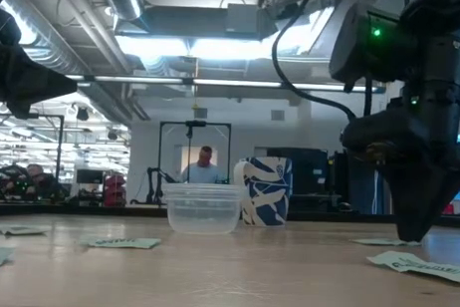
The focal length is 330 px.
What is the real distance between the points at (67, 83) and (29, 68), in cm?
4.5
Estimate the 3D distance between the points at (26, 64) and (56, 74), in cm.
3.4
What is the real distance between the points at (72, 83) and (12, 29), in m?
0.11
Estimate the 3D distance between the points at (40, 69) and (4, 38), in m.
0.07
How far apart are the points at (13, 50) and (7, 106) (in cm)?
10.3
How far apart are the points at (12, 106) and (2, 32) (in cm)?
10.3
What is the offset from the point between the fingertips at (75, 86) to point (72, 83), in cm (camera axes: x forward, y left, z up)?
-0.7, 0.1, 0.2
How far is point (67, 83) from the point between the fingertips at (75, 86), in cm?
1.2
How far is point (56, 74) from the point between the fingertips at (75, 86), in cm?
2.6
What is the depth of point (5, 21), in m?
0.41
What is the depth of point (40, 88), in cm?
40.9
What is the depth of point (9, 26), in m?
0.42
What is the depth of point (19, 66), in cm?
40.5
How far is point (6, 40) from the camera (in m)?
0.43
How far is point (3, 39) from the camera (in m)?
0.42
